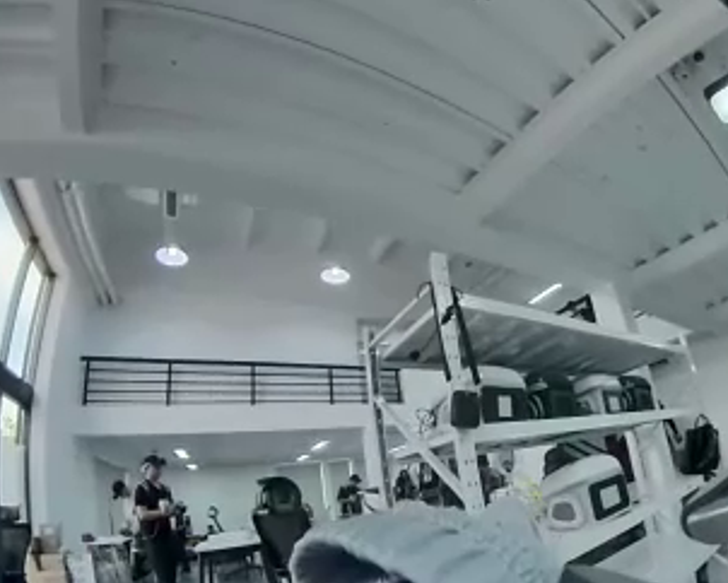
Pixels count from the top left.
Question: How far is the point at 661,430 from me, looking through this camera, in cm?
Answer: Around 190cm.

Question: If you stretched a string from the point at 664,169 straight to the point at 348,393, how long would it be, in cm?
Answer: Somewhere around 706cm.

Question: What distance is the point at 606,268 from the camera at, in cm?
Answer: The depth is 261cm.

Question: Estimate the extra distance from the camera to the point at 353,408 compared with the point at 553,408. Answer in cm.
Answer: Roughly 634cm farther from the camera.

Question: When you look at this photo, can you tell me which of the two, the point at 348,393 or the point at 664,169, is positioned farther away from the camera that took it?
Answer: Probably the point at 348,393.

